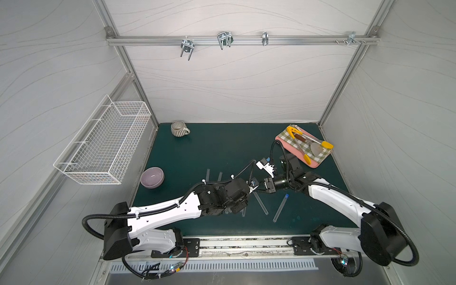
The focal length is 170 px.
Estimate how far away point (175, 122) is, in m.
1.15
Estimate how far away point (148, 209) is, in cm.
44.3
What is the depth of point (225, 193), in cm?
54.7
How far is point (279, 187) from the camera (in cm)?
70.1
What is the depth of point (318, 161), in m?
1.02
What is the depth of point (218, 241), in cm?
77.3
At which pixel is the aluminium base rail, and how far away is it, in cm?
(211, 246), 76.1 cm
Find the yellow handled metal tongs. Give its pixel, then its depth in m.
(293, 131), 1.164 m
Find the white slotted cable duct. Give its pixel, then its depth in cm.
(307, 263), 71.7 cm
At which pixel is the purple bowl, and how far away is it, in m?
(153, 177), 0.938 m
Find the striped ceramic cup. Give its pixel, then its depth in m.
(179, 129), 1.106 m
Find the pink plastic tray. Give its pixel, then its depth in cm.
(309, 133), 117.2 cm
